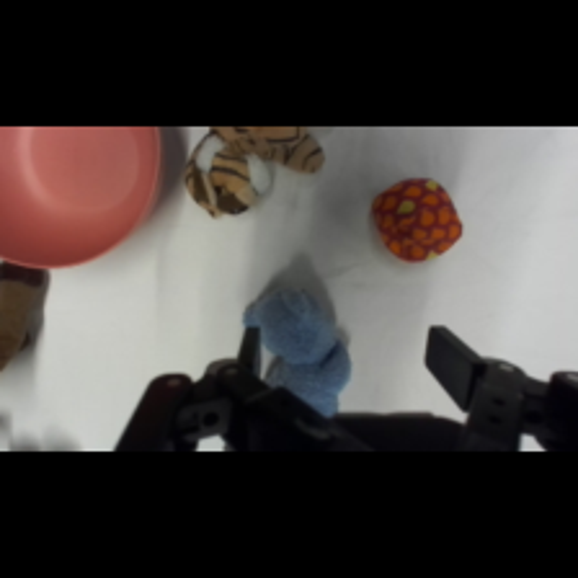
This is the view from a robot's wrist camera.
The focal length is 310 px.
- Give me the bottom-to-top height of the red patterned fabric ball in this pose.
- I'd say 48 mm.
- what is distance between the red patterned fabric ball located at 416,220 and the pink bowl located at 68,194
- approx 297 mm
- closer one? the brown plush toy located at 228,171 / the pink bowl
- The closer one is the brown plush toy.
